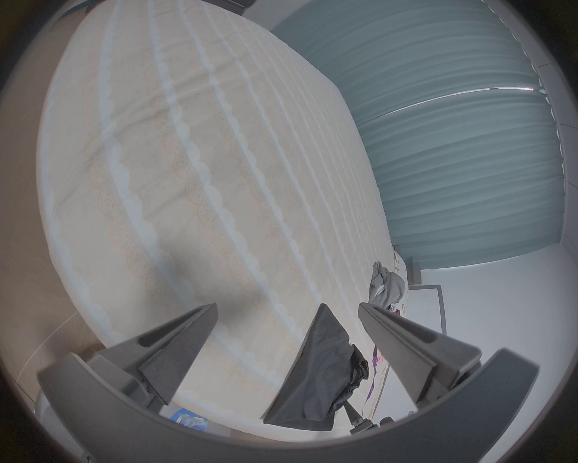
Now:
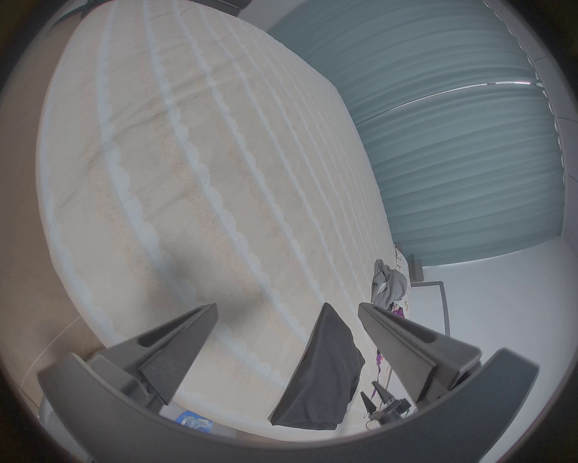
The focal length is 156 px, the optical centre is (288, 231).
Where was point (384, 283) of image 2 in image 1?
[382, 285]
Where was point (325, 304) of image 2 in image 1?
[322, 305]
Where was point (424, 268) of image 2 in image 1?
[423, 271]
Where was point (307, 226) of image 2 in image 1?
[306, 227]
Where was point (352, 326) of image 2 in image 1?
[349, 327]
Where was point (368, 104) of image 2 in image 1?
[371, 106]
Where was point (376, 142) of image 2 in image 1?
[378, 144]
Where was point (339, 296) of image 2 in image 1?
[336, 297]
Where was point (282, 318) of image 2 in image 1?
[279, 319]
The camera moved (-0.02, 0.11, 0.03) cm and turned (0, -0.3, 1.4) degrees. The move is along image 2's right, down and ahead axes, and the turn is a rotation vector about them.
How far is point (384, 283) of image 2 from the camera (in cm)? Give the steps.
In image 1: (382, 285)
Lens distortion: too large to triangulate
Depth ≈ 54.2 cm
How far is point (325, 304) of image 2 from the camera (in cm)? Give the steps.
In image 1: (322, 305)
Lens distortion: small
Without the rotation = (322, 305) rotated by (0, 0.3, -1.4) degrees = (325, 304)
Shift in x = 325 - 325 = 0 px, too small to triangulate
Depth ≈ 27.4 cm
